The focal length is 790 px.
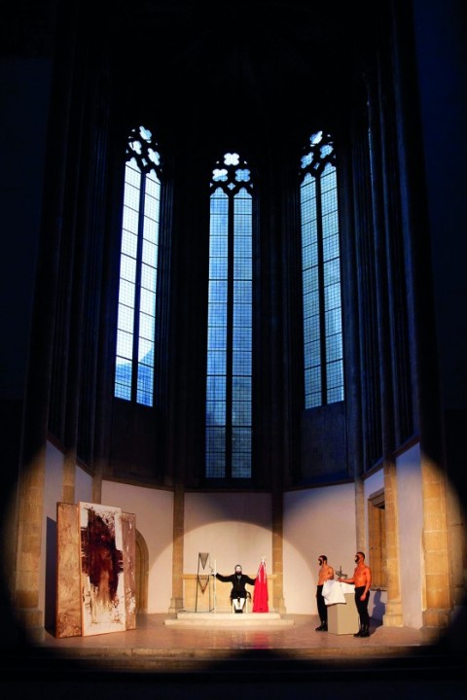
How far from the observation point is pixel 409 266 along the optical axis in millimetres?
14141

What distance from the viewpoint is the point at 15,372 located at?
12.8 m

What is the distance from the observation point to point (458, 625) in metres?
12.0

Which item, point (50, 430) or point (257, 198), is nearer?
point (50, 430)

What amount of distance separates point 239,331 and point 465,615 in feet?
41.9

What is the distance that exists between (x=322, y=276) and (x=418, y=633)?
1136cm

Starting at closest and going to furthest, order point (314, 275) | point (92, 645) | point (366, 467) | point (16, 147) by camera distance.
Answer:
point (92, 645) < point (16, 147) < point (366, 467) < point (314, 275)

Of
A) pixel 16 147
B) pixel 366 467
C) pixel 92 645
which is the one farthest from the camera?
pixel 366 467

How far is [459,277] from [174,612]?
38.2ft

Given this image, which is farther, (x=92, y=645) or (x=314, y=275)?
(x=314, y=275)

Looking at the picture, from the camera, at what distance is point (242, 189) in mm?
24609

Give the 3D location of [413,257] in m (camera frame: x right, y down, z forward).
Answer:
(3.16, -1.63, 13.92)

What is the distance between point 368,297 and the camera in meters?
19.5

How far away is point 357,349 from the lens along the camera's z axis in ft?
65.9

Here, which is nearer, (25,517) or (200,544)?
(25,517)

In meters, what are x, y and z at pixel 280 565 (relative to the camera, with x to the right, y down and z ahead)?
(1.26, 5.75, 21.12)

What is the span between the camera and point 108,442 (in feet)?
66.2

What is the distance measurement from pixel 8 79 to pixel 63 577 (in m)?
8.90

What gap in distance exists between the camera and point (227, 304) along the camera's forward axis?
23547mm

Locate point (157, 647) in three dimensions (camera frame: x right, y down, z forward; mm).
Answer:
(-1080, 4218, 11195)

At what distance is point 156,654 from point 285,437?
1145 centimetres

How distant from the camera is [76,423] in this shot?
54.0 ft

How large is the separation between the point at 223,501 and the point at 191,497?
893 mm
